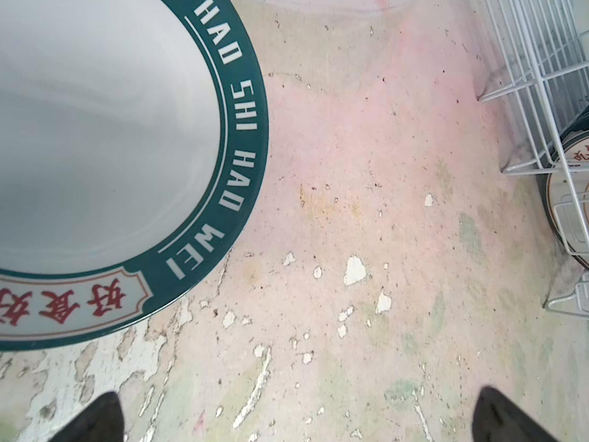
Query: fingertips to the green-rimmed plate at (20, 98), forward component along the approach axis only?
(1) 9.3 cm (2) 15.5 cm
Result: (1) 9.3 cm
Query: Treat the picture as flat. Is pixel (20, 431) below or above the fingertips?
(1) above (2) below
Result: (2) below
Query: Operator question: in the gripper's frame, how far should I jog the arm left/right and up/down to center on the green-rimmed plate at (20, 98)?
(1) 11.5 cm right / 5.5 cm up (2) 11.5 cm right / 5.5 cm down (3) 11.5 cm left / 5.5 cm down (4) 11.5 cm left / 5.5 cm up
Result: (4) 11.5 cm left / 5.5 cm up
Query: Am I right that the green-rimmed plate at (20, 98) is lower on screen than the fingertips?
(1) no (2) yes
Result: (1) no
